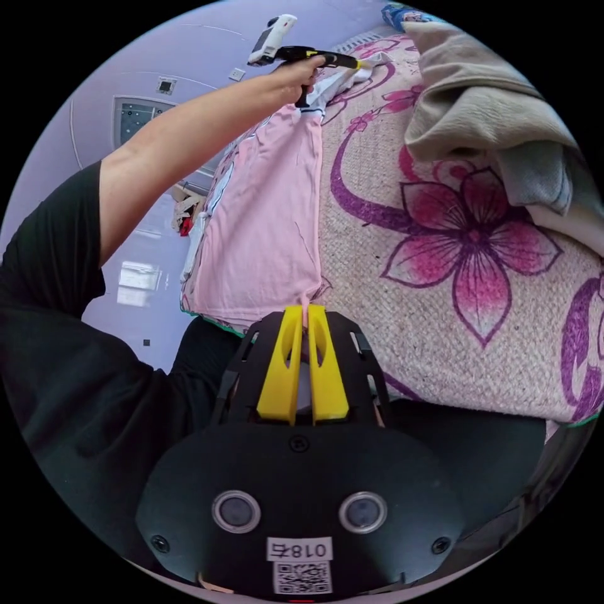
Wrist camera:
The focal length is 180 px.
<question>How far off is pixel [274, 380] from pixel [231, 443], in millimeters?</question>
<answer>About 31 mm</answer>
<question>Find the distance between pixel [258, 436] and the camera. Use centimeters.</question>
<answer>About 4.6 cm</answer>
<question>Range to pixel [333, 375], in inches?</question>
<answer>About 2.9 in</answer>
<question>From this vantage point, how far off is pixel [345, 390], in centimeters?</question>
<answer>About 6.7 cm</answer>
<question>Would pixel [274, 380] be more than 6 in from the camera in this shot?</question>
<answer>No</answer>
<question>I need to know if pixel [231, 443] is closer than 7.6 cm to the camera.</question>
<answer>Yes</answer>
